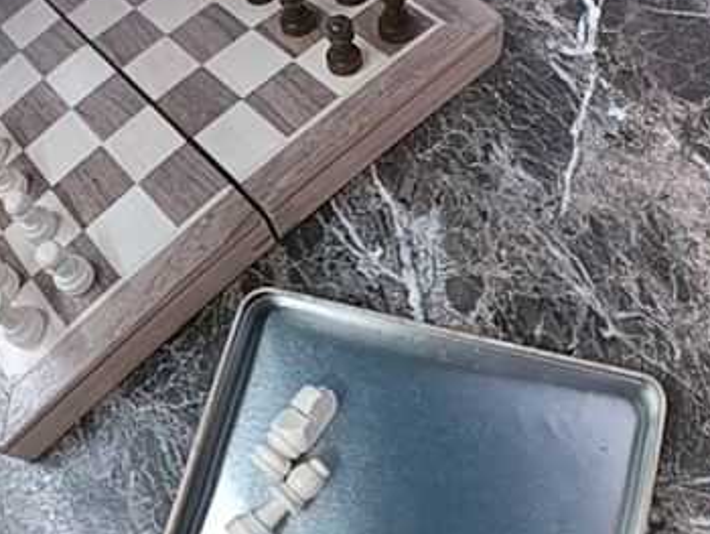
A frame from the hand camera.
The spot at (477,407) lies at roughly 25.7 centimeters from the camera.
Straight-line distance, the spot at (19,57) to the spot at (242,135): 14.2 centimeters.
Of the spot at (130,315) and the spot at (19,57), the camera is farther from the spot at (19,57).
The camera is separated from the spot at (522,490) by 24.3 centimeters.
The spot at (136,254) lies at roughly 26.8 centimeters from the camera.
